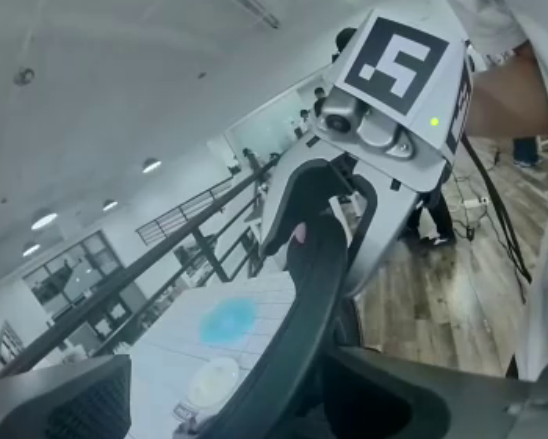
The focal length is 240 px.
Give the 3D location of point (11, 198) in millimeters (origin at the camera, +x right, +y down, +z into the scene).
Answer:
(-4657, -462, 2670)

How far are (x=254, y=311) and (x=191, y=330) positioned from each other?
0.843 ft

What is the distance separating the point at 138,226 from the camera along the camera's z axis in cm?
544.2

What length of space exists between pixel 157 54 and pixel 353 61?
400.9 cm

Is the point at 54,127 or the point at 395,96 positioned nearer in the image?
the point at 395,96

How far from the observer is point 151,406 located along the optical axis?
50.0 centimetres

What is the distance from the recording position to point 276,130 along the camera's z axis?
6.243 metres

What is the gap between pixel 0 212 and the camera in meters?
2.641

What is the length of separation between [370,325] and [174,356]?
116.5cm

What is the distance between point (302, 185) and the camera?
0.733 feet

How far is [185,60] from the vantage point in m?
3.462

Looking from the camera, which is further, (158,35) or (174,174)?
(174,174)

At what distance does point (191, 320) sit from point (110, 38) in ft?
10.725

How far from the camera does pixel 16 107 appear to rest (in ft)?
5.440

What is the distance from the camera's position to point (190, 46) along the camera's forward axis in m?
3.233

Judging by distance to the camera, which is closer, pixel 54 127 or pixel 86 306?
pixel 86 306

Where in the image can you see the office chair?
(315, 284)

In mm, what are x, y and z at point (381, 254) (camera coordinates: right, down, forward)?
(75, 24, 164)
